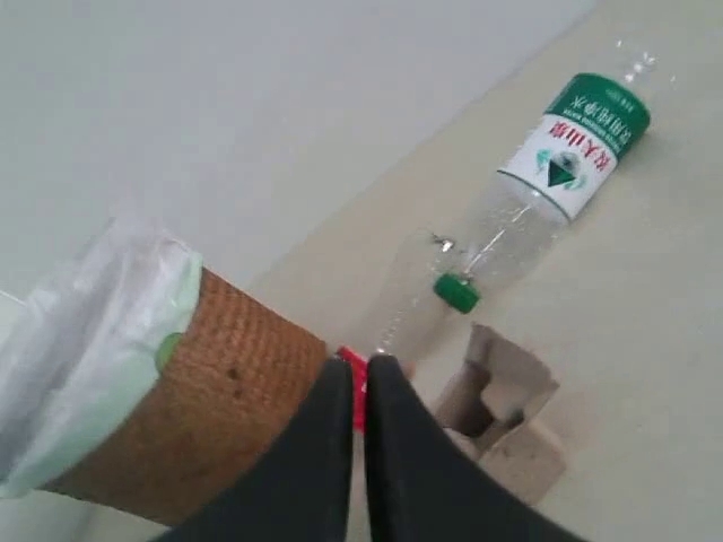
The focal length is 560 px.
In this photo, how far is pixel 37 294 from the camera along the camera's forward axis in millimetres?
578

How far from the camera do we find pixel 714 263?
0.994 feet

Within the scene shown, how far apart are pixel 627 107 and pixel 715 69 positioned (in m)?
0.076

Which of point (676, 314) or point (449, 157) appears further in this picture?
point (449, 157)

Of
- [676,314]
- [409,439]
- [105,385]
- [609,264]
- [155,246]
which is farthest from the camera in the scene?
[155,246]

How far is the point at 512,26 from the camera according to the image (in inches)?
23.79

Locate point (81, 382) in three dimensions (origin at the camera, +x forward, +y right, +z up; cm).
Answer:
(38.8, -19.2, -9.3)

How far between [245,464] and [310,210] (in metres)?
0.428

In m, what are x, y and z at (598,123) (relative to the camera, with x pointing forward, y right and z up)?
(0.379, 0.161, 0.084)

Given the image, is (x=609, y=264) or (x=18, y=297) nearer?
(x=609, y=264)

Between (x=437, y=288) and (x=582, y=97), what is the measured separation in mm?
167

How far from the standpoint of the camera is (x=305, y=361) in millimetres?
532

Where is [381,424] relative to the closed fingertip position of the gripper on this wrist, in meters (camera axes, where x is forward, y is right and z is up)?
(-0.030, 0.004, 0.003)

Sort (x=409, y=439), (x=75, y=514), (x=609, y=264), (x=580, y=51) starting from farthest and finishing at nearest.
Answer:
(x=75, y=514) > (x=580, y=51) > (x=609, y=264) > (x=409, y=439)

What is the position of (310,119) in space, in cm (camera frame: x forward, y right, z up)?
(70.7, -6.3, 16.3)

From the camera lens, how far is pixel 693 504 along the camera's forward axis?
0.800 feet

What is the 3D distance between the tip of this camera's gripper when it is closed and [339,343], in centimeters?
46.1

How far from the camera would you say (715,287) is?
0.968ft

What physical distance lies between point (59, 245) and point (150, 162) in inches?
10.49

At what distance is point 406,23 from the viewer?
61.2 centimetres

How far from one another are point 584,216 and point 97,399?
0.370 meters

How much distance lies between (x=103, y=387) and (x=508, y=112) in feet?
1.507

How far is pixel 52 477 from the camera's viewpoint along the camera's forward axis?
406 millimetres

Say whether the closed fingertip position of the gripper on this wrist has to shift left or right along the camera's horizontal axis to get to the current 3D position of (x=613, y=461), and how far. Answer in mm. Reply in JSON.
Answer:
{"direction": "right", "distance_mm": 128}

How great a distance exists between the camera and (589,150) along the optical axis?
0.380 m

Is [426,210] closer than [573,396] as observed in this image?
No

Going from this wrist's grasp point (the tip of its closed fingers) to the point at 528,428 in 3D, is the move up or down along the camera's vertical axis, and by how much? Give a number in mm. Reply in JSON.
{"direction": "down", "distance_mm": 60}
